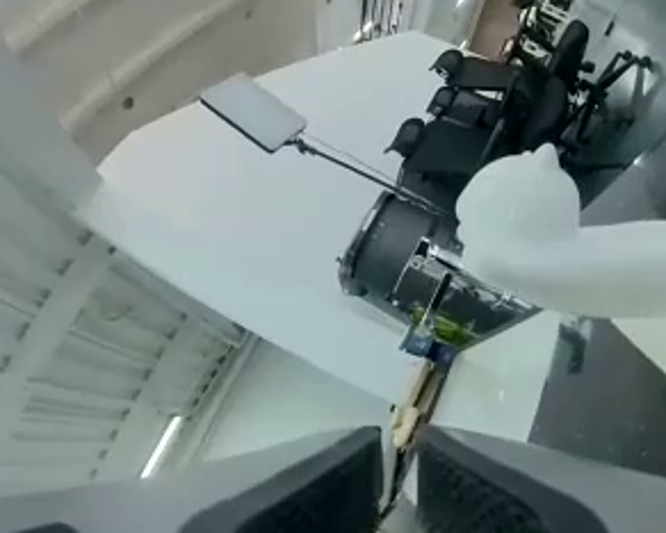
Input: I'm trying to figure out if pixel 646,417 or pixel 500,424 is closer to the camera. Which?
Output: Pretty sure it's pixel 646,417.
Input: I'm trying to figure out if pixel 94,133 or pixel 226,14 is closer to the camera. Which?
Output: Pretty sure it's pixel 94,133.
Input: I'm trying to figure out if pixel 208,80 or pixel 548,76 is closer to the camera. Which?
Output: Pretty sure it's pixel 548,76.
